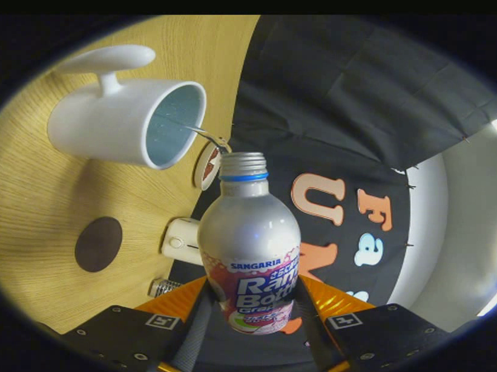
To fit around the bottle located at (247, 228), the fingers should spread 57 mm.
